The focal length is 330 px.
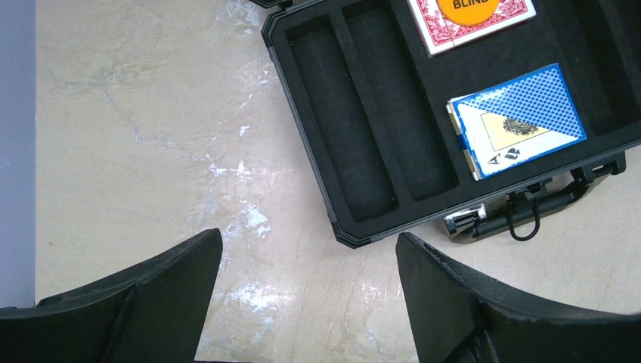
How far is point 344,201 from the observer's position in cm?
27.3

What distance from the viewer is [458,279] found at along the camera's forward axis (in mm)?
89

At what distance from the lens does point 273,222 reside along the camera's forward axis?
1.086 ft

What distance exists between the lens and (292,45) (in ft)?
0.913

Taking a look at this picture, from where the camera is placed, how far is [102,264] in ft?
1.104

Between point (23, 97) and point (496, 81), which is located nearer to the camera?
point (496, 81)

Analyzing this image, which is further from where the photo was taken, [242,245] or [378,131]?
[242,245]

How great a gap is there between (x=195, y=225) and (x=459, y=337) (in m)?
0.302

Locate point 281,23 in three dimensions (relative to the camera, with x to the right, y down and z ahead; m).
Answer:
(-0.036, -0.132, 0.270)

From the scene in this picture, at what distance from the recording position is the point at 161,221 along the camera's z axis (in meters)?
0.334

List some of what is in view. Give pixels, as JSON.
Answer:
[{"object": "orange disc", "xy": [472, 6]}]

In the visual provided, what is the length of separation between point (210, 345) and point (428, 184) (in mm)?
272

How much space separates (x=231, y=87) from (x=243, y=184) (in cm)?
9.8

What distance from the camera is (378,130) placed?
273mm

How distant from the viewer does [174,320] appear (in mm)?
101

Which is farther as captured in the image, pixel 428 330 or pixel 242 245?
pixel 242 245

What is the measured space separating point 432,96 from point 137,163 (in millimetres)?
293

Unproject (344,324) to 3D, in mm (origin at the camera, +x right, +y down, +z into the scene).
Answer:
(20, 144, 332)
